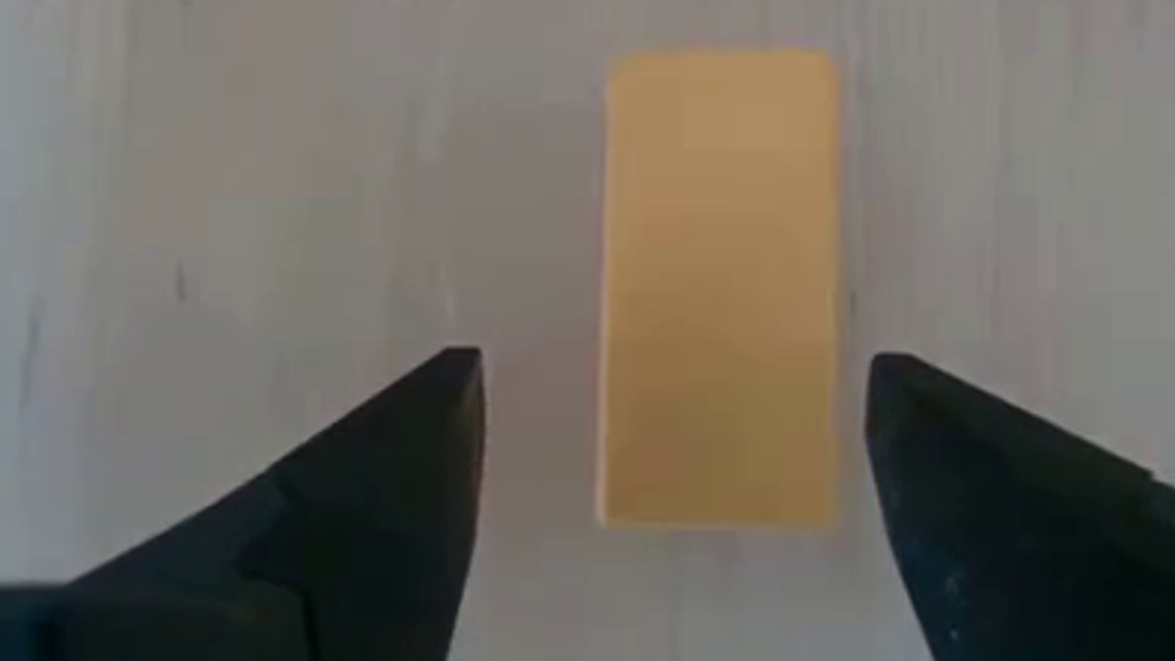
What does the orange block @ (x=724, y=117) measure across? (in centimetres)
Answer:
My estimate is 2.9 centimetres.
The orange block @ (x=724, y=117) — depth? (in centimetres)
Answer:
12.1 centimetres or so.
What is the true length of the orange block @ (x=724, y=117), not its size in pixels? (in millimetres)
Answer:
I'd say 58 millimetres.
